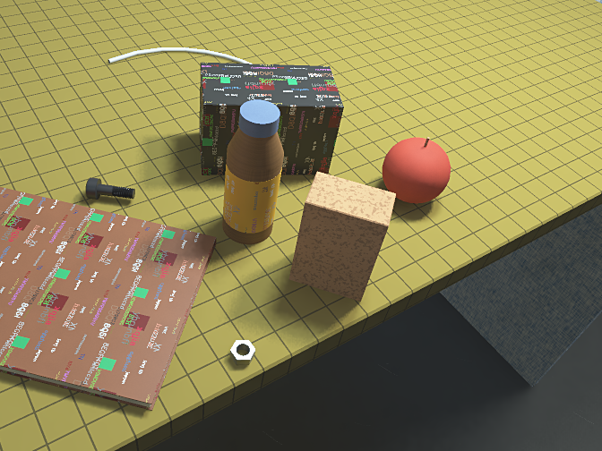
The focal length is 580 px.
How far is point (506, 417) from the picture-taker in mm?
1338

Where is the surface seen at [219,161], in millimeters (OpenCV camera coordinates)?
(-78, -61, 545)

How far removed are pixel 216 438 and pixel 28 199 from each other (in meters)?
0.86

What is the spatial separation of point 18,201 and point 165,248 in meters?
0.14

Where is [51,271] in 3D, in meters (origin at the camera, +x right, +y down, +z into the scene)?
(-0.194, 0.036, 0.441)

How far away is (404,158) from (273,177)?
0.464ft

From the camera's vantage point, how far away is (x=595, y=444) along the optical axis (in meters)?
1.32

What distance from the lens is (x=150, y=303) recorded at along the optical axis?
1.424 feet

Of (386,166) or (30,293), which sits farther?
(386,166)

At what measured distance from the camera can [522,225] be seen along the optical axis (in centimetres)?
57.1

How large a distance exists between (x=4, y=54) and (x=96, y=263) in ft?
1.14

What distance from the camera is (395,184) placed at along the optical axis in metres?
0.54

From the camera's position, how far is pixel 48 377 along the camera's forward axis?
38.2 cm

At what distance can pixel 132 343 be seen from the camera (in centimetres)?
40.9

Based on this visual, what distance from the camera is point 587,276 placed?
1175mm

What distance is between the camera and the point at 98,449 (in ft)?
1.20

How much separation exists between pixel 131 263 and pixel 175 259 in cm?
3.5

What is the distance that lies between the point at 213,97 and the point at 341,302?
0.688 ft

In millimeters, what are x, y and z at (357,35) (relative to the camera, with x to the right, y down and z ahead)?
(77, -259, 790)
